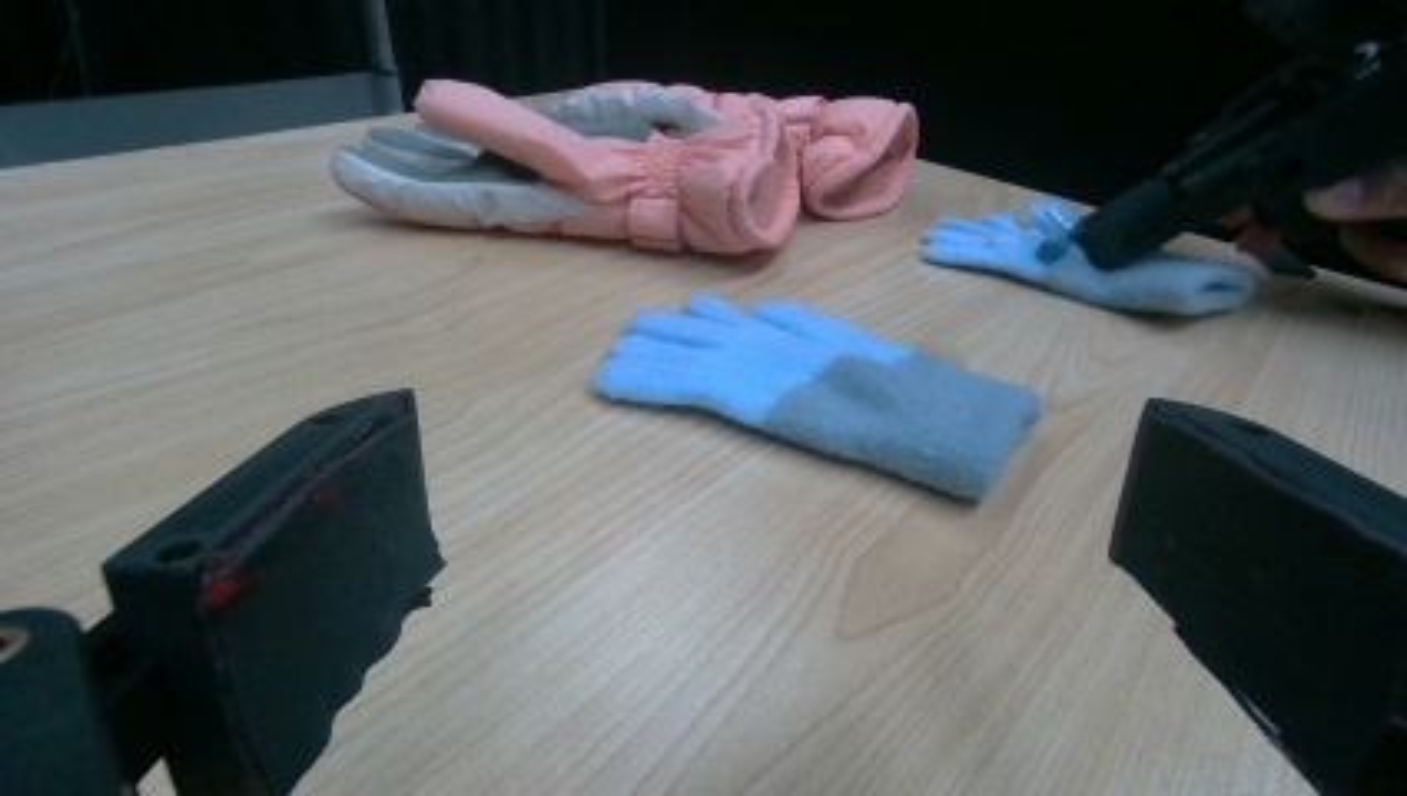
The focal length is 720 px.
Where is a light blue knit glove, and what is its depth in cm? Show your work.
Pixel: (778, 366)
Endpoints: (626, 328), (1022, 439)
Apparent span = √((1022 − 626)² + (439 − 328)²) = 411 px
Physical span ≈ 13.3 cm
Depth = focal length × physical span / apparent span = 720 × 13.3 / 411 = 23.3 cm
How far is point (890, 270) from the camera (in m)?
0.330
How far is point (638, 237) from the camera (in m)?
0.316
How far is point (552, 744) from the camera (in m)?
0.134
